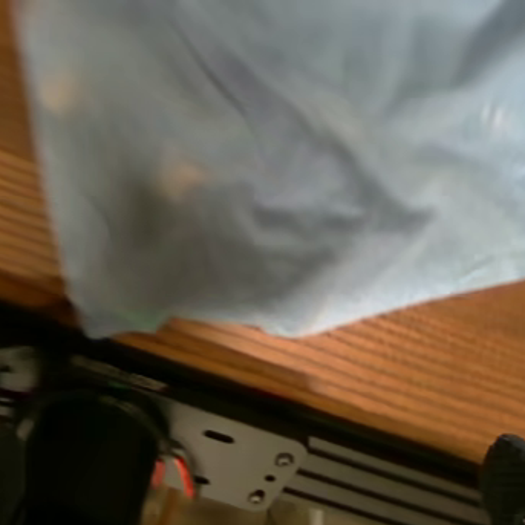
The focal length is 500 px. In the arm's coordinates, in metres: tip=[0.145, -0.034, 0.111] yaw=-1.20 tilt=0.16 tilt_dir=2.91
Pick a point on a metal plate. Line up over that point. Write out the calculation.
Metal plate: at (239, 452)
Where the gripper would land: (283, 195)
Error right in the image ≈ -0.016 m
Error up in the image ≈ -0.134 m
Image right, in the arm's axes = (cos(yaw), sin(yaw)) = (cos(-1.20), sin(-1.20)) = (0.362, -0.932)
Image up, in the arm's axes = (-sin(yaw), cos(yaw)) = (0.932, 0.362)
Move = error right * image right + error up * image up = -0.016 * (0.362, -0.932) + (-0.134) * (0.932, 0.362) = (-0.131, -0.034) m
Target = tip + move = (0.145, -0.034) + (-0.131, -0.034) = (0.014, -0.068) m
Length of the move = sqrt((-0.131)^2 + (-0.034)^2) = 0.135 m
Lined up to begin with (within 0.02 m)? 0.135 >= 0.02, so no
